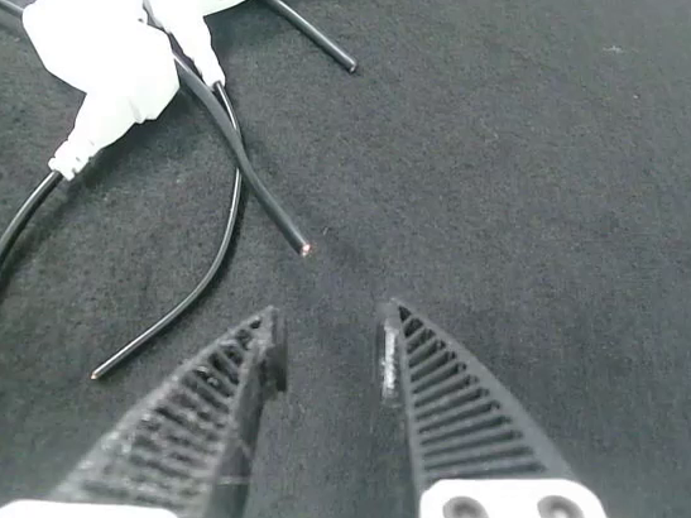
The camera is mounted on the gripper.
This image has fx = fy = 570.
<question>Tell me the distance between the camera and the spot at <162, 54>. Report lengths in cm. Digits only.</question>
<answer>20</answer>
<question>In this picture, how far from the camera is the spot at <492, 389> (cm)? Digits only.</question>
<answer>11</answer>
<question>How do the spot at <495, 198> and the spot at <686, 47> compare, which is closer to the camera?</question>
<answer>spot at <495, 198></answer>
